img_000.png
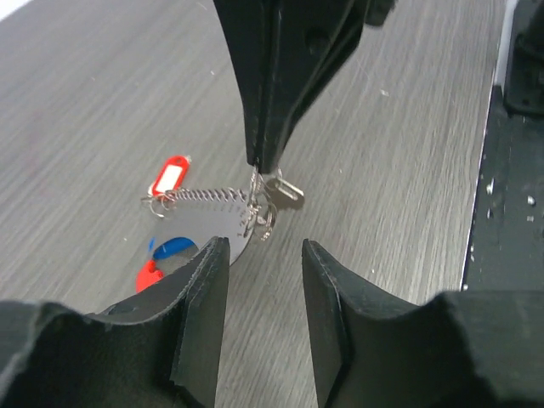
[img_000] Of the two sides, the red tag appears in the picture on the left.
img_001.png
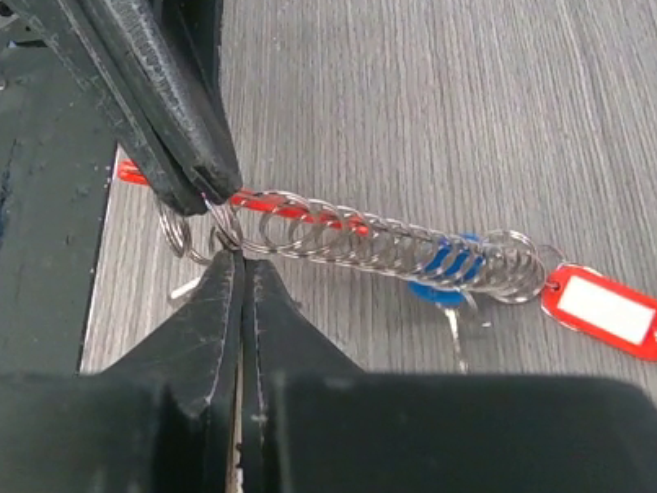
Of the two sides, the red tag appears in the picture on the right.
